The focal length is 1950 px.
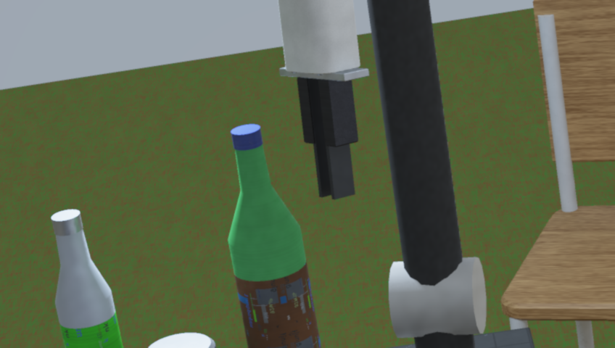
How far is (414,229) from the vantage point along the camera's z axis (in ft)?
6.19

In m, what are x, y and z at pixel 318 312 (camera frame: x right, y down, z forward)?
(0.024, 0.309, 4.363)

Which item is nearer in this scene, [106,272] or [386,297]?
[386,297]

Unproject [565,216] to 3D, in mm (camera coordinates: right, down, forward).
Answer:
(453, 75, 3431)

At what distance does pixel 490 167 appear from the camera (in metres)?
5.06

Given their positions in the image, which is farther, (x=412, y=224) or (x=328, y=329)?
(x=328, y=329)

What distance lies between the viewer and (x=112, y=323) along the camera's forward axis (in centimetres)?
205.5

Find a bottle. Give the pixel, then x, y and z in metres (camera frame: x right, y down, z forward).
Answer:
[268, 256], at (-0.039, 0.083, 1.979)

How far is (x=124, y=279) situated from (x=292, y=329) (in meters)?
2.76

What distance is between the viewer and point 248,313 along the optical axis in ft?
6.61

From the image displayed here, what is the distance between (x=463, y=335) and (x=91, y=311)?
39.4 centimetres

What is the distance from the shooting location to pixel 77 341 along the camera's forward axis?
2.04 metres

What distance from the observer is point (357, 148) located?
536.6 centimetres

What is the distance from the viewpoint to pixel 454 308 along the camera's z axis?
6.208ft

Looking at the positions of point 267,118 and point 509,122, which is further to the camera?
point 267,118

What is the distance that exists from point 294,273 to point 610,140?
149.7 centimetres

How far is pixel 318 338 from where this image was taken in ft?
6.70

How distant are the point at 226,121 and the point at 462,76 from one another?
717 mm
